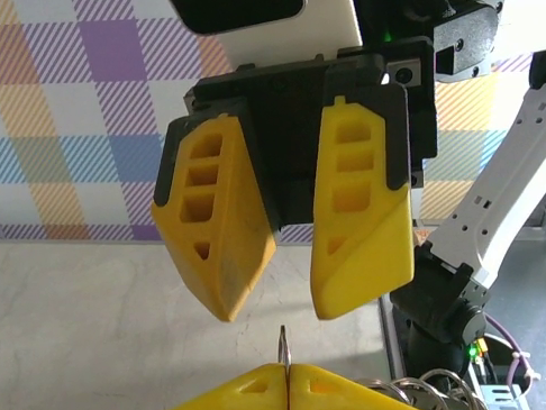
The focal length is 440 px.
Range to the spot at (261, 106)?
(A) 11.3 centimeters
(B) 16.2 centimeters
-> B
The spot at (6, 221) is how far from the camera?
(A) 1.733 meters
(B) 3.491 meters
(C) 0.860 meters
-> C
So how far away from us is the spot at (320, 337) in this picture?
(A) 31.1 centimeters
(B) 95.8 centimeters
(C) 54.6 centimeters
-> C
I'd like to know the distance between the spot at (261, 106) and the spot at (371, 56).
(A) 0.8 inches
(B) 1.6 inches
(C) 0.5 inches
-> B
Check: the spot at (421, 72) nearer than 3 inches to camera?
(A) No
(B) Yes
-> A
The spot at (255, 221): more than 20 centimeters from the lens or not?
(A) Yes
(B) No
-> B
